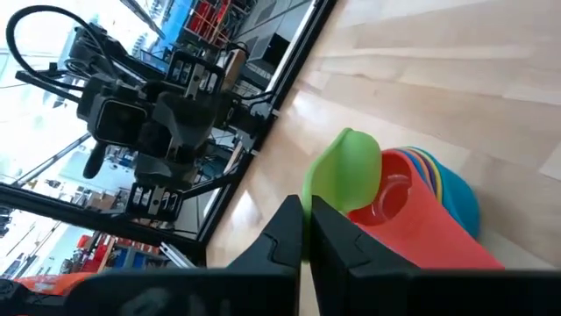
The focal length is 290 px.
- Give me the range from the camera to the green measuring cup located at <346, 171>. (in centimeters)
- about 14.5 cm
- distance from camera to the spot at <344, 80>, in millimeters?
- about 454 mm
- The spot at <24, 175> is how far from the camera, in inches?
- about 168.3 in
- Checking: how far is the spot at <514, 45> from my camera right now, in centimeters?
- about 22.7 cm
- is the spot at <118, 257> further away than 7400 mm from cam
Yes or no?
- no
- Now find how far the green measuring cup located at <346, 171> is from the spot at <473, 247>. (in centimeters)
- about 7.3 cm
